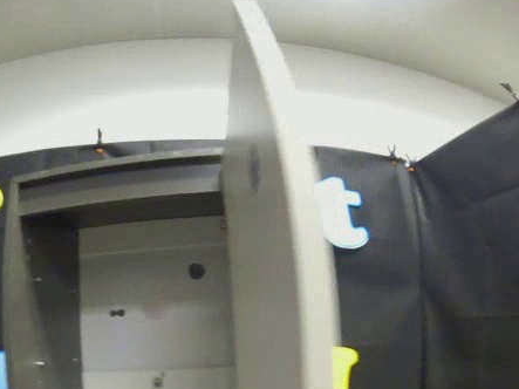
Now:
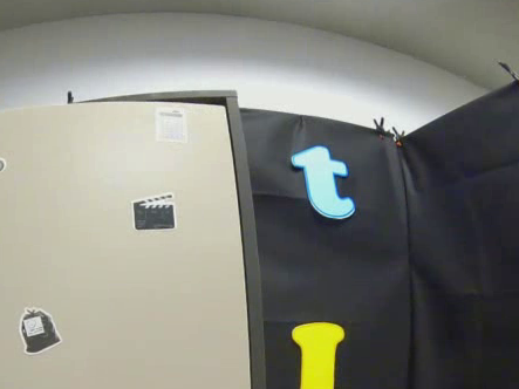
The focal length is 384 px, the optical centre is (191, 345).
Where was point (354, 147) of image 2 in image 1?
[368, 175]
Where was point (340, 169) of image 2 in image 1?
[354, 199]
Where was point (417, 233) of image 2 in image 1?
[429, 258]
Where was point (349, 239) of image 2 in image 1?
[364, 267]
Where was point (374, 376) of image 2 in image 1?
out of view
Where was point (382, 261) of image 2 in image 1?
[394, 286]
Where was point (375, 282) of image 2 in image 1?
[387, 307]
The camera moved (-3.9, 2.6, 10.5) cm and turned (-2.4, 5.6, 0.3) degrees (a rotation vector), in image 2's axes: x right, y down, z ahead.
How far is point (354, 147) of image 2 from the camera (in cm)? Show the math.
Same point in image 1: (368, 175)
Lens distortion: too large to triangulate
Estimated depth ≈ 101.3 cm
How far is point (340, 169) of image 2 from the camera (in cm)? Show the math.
Same point in image 1: (354, 199)
Lens distortion: too large to triangulate
Estimated depth ≈ 99.9 cm
